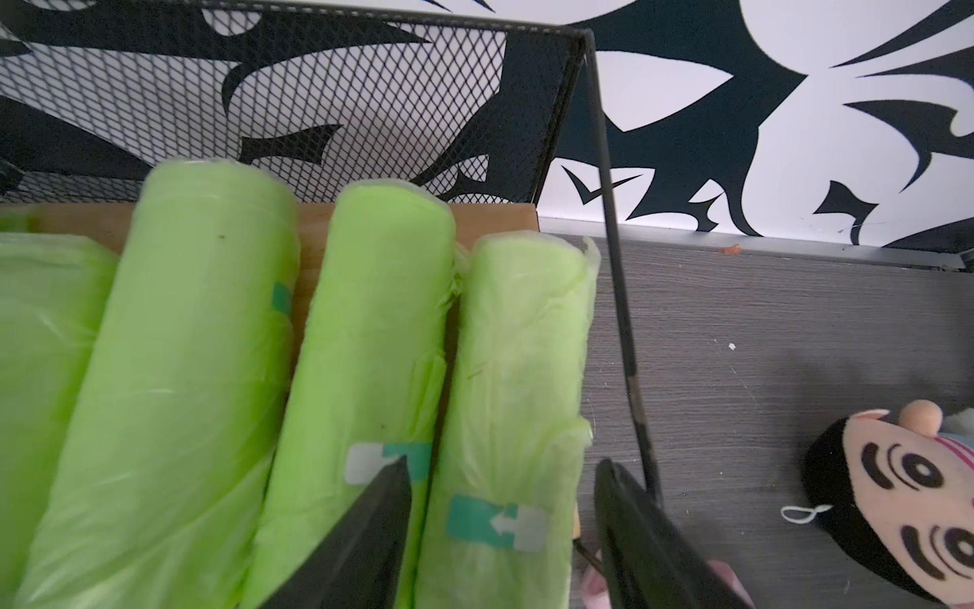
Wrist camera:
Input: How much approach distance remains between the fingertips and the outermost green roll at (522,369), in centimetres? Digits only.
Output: 2.3
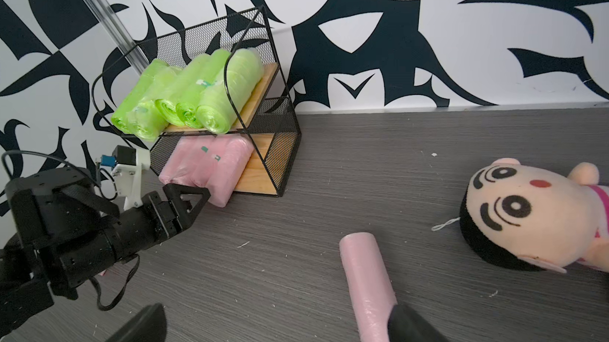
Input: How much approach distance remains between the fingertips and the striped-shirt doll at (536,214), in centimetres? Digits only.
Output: 13.3
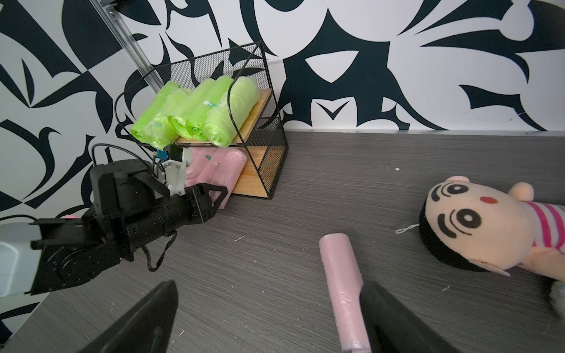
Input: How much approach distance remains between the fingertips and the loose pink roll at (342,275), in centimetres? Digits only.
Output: 13.3
